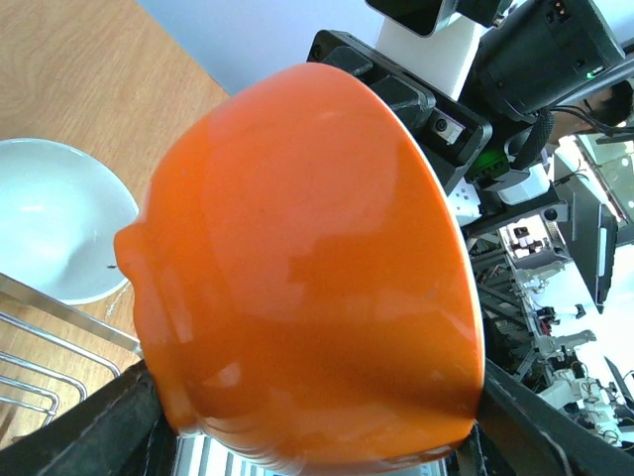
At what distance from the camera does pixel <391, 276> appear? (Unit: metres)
Approx. 0.07 m
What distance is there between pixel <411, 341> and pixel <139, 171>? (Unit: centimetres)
Approx. 39 cm
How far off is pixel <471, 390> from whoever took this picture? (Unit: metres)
Approx. 0.07 m
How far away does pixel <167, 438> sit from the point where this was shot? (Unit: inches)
Approx. 3 in
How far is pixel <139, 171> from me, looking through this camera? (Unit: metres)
Approx. 0.39 m
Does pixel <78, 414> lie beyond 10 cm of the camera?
No
